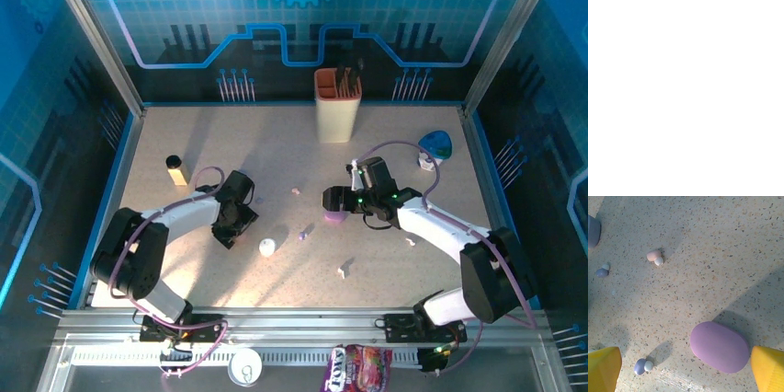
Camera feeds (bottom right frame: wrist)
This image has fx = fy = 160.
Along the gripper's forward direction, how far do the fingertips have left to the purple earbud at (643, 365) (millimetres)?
Roughly 76 mm
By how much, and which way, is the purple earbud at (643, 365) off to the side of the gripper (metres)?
0.054 m left
